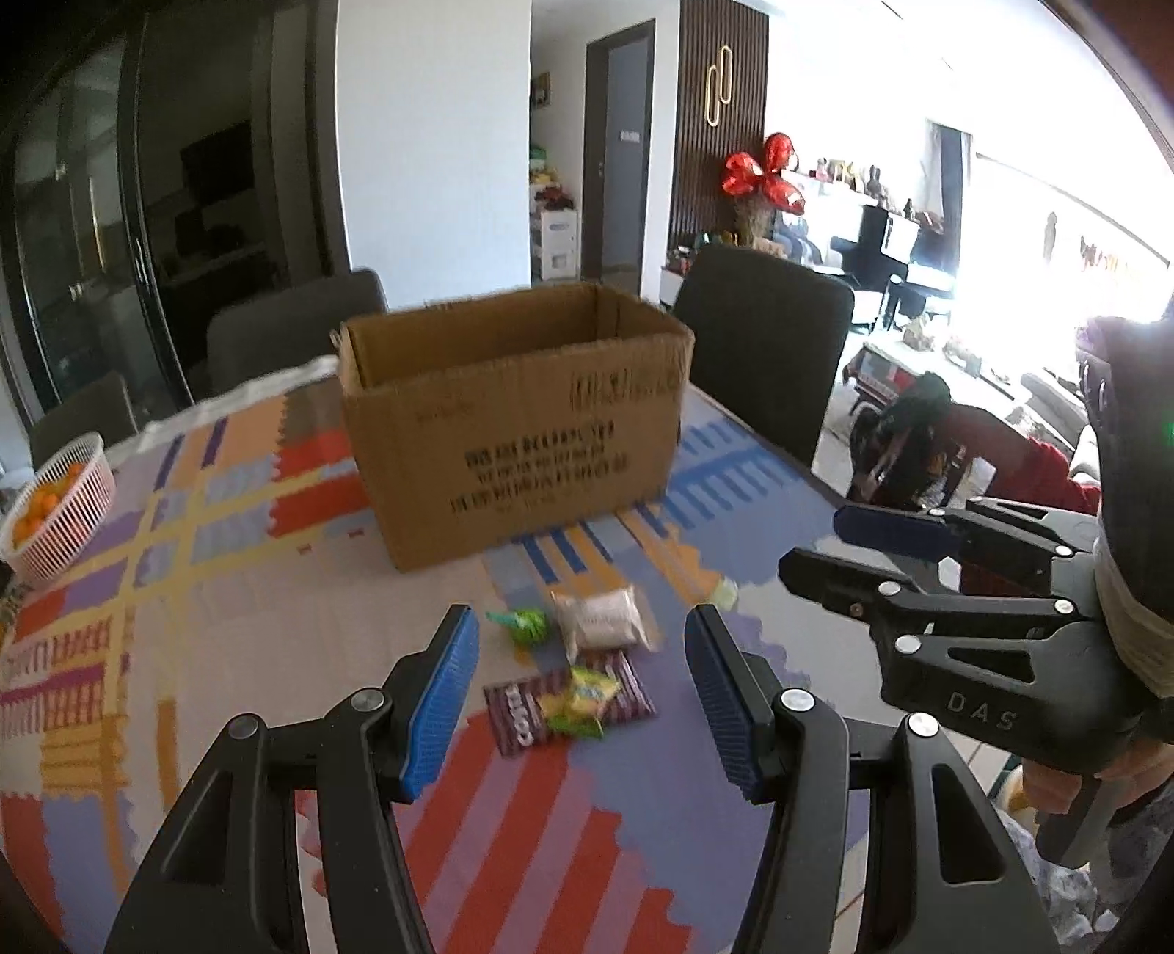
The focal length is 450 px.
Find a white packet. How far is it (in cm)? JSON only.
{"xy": [599, 618], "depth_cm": 27.2}
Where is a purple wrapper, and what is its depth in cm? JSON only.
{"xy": [514, 712], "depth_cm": 24.3}
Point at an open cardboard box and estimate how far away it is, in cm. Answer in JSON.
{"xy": [514, 434], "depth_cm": 28.2}
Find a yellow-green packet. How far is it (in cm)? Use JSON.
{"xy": [580, 698], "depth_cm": 23.5}
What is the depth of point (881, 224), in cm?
257.3
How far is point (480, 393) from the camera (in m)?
0.254
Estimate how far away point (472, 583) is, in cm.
32.3
